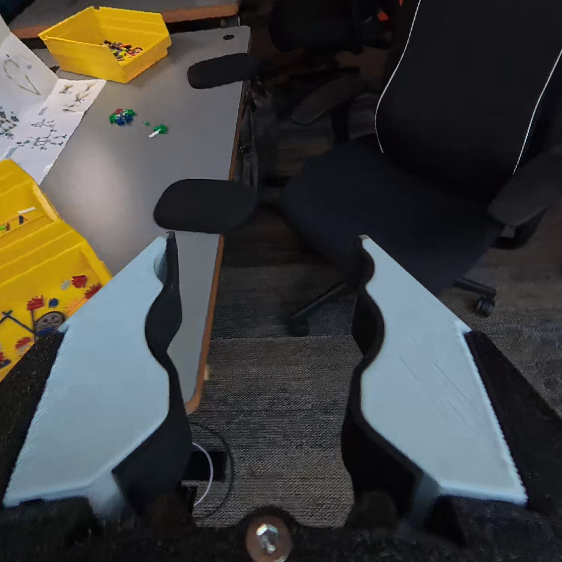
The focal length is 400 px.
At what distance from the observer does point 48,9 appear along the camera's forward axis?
4.439 ft

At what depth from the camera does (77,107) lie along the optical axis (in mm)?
1037

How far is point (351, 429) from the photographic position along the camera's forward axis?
0.072m

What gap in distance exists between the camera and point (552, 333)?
4.193ft

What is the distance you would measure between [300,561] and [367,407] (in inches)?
1.19

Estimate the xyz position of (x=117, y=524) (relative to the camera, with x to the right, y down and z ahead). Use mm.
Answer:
(-27, 40, 65)

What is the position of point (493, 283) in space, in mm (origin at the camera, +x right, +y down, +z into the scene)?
(728, 12, 1413)

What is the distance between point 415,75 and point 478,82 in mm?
150

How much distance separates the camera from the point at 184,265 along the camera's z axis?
0.663 m

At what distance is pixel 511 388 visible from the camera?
8.0 cm

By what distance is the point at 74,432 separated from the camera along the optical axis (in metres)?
0.068

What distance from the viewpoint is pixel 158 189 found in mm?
795

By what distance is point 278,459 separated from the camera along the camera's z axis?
3.655 ft

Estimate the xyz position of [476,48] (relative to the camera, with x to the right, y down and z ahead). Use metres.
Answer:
(0.412, -0.490, 0.873)

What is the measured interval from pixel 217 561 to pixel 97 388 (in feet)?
0.134
